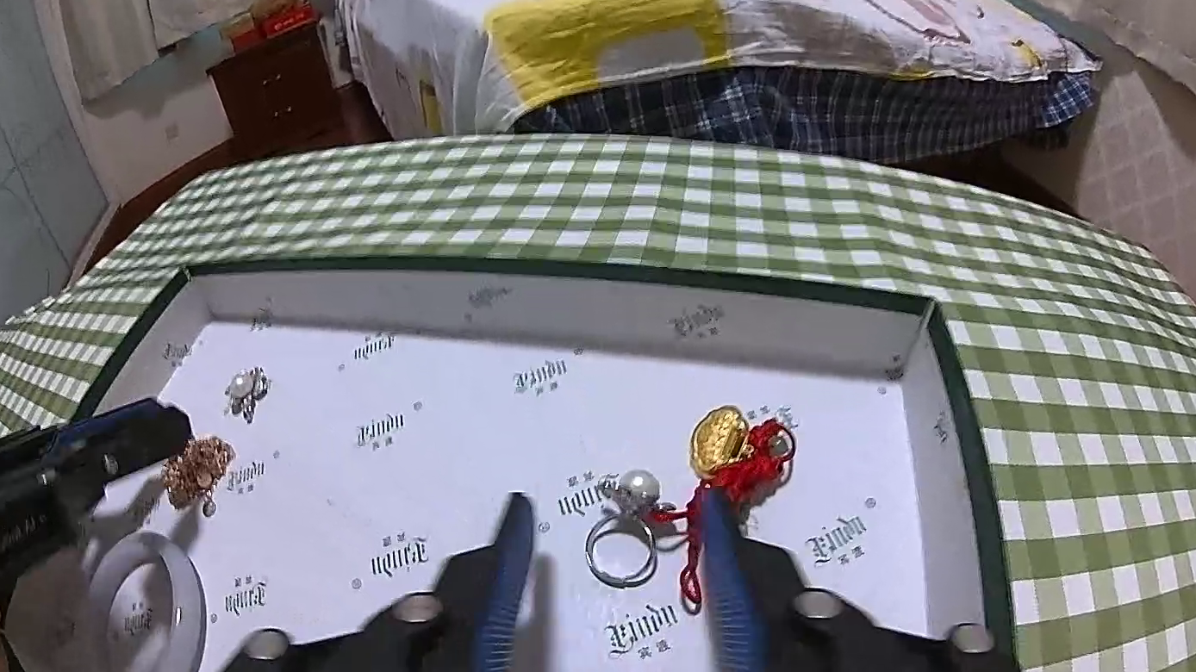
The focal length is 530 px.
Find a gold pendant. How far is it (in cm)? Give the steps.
Pixel: (719, 438)
Edges: (689, 456), (748, 424)
Span in pixels = √((748 − 689)² + (456 − 424)²) = 67 px
Actual span ≈ 1.9 cm
Depth = focal length × actual span ÷ span in pixels = 530 × 1.9 ÷ 67 = 15.0 cm
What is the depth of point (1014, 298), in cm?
20.6
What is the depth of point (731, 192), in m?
0.285
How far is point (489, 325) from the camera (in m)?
0.187
